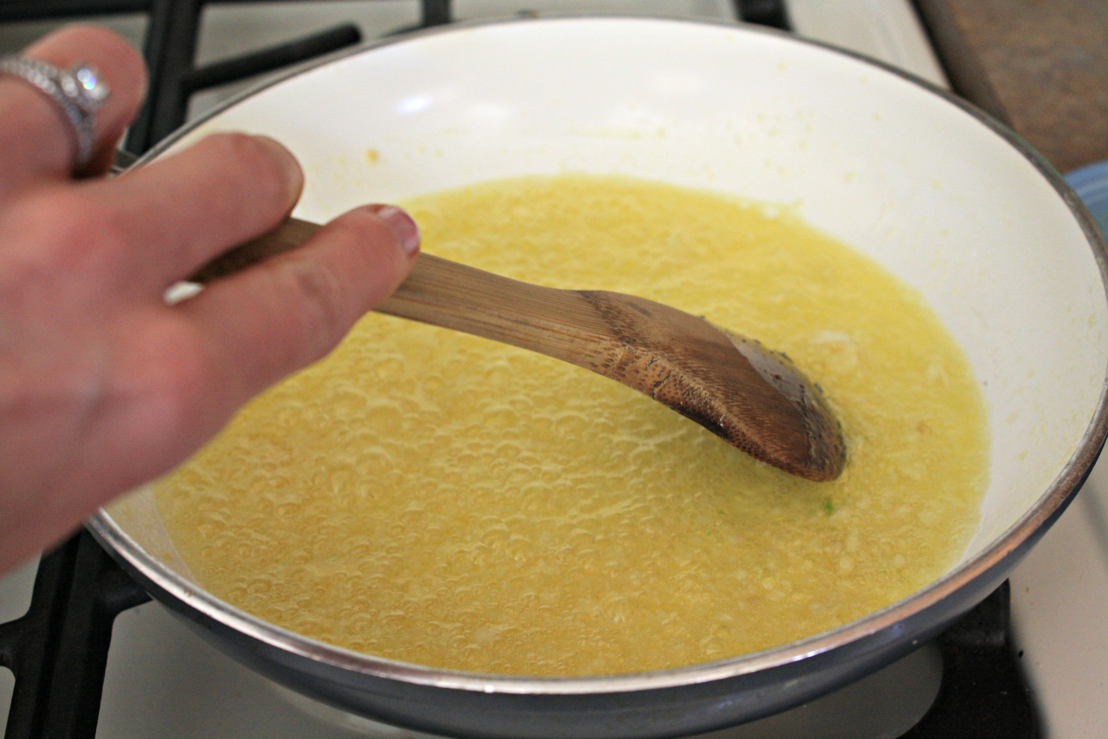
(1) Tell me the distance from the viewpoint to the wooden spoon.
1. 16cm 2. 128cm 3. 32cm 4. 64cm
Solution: 3.
